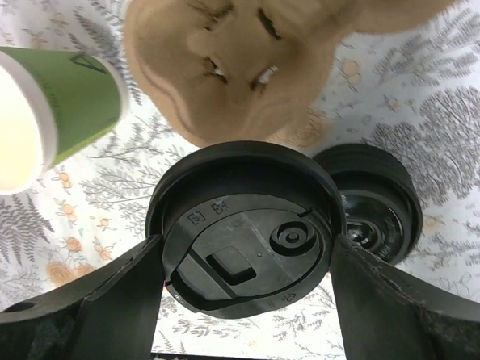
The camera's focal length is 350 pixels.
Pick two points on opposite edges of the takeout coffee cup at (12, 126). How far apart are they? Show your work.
Real size ≈ 8.7 cm
Edge pixels: (4, 193), (22, 48)
Size in the image = √((22 − 4)² + (193 − 48)²) = 146 px
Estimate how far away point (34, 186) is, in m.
0.357
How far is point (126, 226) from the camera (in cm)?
34.7
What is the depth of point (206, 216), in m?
0.129
